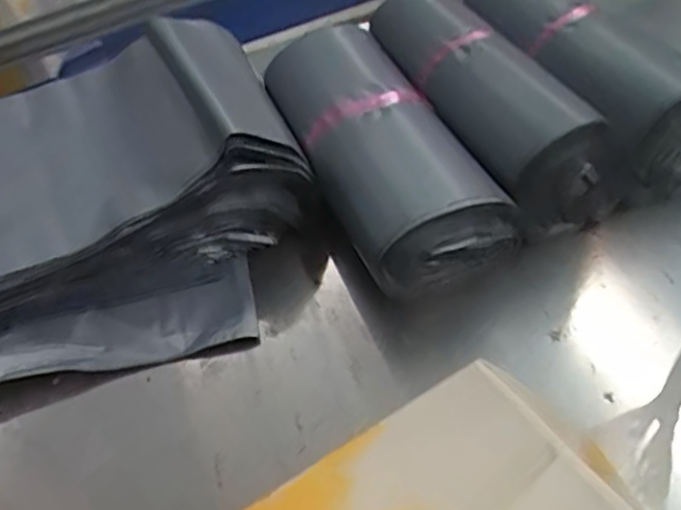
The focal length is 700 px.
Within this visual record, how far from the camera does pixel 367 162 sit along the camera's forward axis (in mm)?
481

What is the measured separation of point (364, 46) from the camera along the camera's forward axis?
1.907ft

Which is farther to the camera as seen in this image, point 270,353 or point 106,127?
point 106,127

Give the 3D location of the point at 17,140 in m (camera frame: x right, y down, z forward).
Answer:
(-0.253, -0.090, 0.550)

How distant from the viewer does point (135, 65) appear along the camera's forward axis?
0.578 metres

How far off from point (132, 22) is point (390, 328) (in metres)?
0.795

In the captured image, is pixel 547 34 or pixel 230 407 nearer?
pixel 230 407

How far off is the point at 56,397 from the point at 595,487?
0.318m

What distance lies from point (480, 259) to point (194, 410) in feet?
0.669

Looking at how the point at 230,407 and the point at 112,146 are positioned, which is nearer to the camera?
the point at 230,407

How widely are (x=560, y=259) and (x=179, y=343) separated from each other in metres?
0.252

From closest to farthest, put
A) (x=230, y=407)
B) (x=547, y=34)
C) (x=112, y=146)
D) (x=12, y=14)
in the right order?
(x=230, y=407), (x=112, y=146), (x=547, y=34), (x=12, y=14)

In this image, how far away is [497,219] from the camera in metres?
0.433

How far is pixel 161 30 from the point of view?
61.7 centimetres

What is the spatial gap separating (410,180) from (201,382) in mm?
187

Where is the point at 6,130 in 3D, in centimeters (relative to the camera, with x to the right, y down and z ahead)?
(-26.8, -10.0, 56.3)

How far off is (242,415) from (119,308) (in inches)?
4.85

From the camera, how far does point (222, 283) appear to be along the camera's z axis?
0.471m

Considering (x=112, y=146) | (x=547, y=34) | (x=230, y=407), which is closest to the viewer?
(x=230, y=407)

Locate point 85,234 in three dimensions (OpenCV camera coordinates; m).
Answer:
(-0.165, -0.013, 0.453)

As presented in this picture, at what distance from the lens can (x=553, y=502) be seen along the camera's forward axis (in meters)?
0.211

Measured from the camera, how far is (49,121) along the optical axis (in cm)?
56.5

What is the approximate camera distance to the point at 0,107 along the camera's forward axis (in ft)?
1.911
